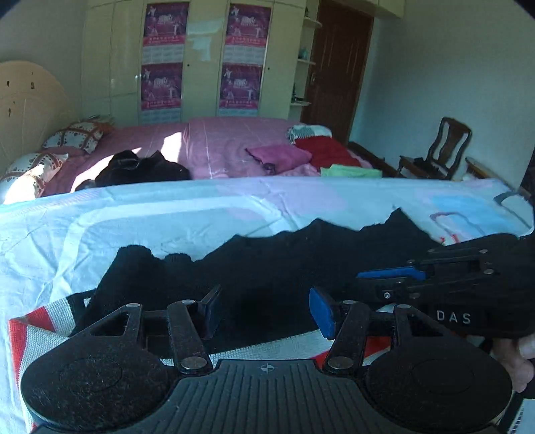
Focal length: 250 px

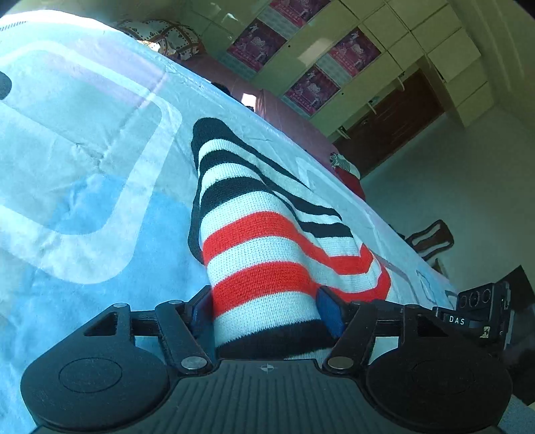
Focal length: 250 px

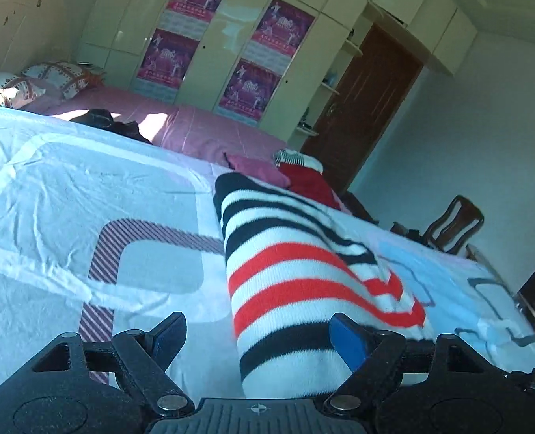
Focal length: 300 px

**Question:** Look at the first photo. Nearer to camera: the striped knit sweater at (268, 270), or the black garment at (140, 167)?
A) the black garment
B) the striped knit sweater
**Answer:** B

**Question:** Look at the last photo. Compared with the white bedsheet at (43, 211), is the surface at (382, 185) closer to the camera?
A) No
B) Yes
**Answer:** A

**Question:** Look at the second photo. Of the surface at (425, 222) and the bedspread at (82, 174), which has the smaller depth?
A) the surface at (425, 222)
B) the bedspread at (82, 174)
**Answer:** B

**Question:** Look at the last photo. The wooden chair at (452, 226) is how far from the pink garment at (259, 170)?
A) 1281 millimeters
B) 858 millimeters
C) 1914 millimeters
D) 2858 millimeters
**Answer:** C

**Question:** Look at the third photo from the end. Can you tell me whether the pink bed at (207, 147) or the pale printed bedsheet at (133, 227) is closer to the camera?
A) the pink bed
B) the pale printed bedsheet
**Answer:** B

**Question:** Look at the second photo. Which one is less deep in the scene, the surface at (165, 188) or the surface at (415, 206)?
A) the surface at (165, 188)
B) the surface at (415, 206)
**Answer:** A

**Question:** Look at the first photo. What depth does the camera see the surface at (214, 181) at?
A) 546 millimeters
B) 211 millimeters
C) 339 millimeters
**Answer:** C

